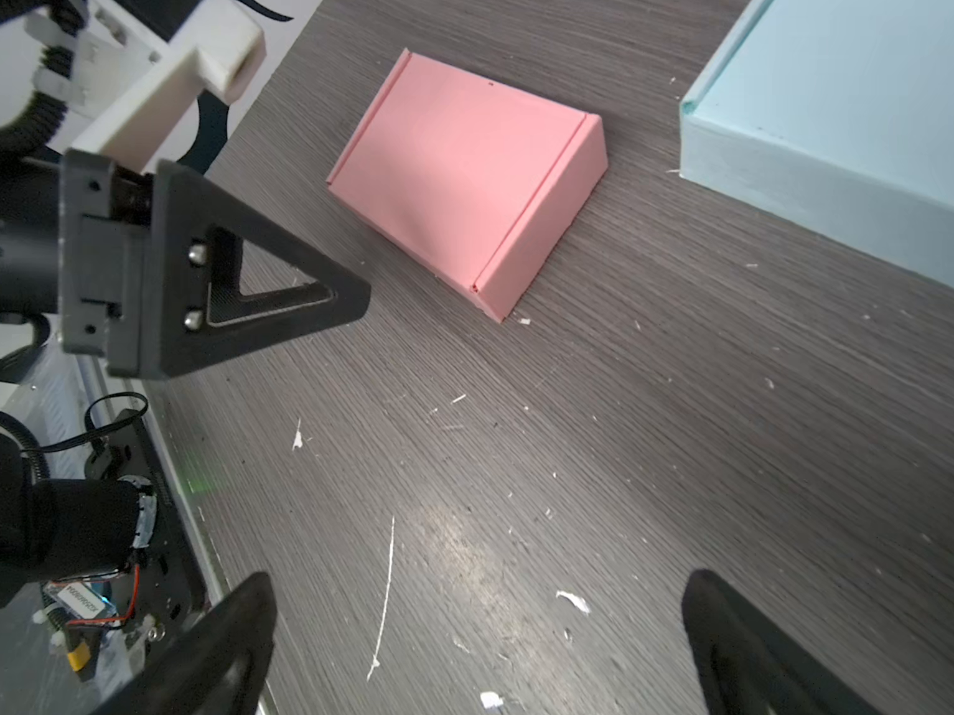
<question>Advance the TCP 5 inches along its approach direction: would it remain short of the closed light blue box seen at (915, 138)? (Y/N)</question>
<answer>N</answer>
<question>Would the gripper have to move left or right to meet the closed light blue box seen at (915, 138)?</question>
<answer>right</answer>
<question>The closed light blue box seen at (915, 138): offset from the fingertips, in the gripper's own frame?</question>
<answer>6.1 inches right / 3.3 inches up / 4.0 inches forward</answer>
